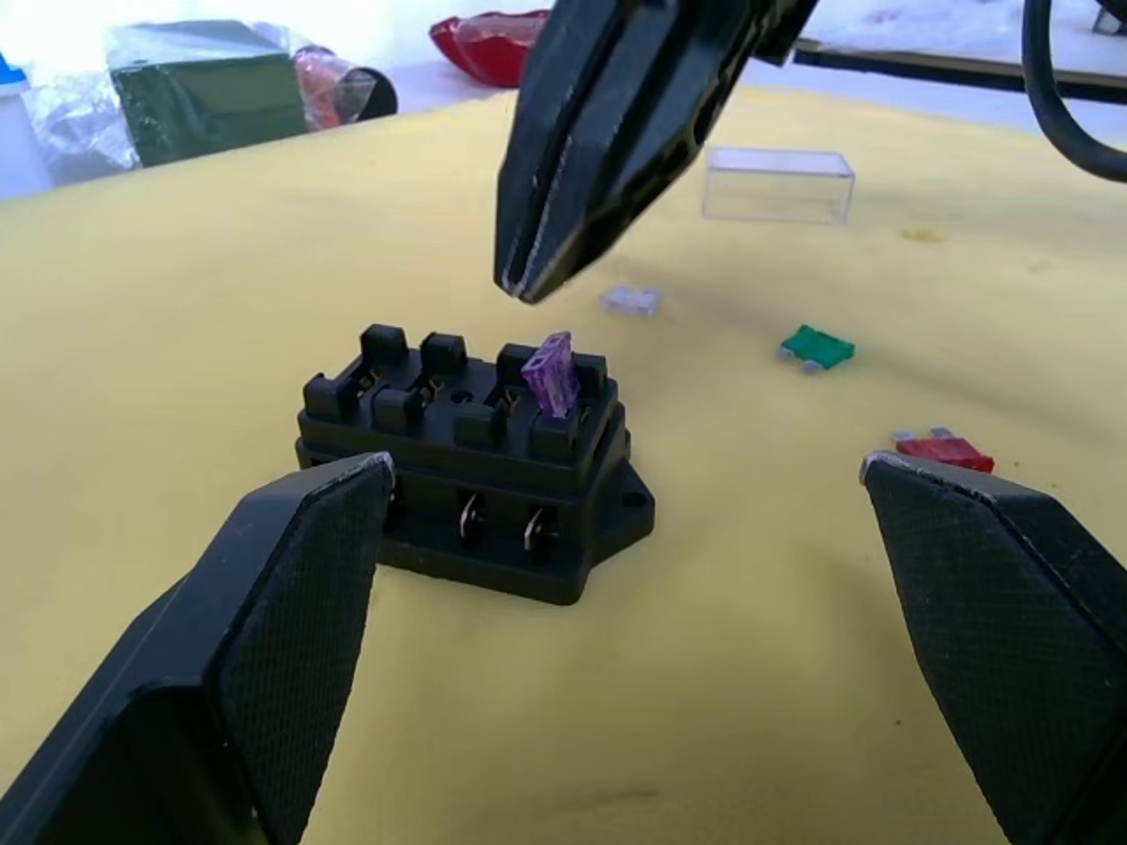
Tell me the width of the green fuse at column 819, row 347 in the real world. In centimetres, please. Tell me briefly.
roughly 1.8 cm
How far is the green fuse at column 819, row 347 from where the picture was taken? In centimetres, please. Tell me briefly.
About 21.1 cm from the camera.
Who's farther from the camera here, the pale fuse at column 631, row 300 or the black fuse box? Tell me briefly.
The pale fuse is deeper.
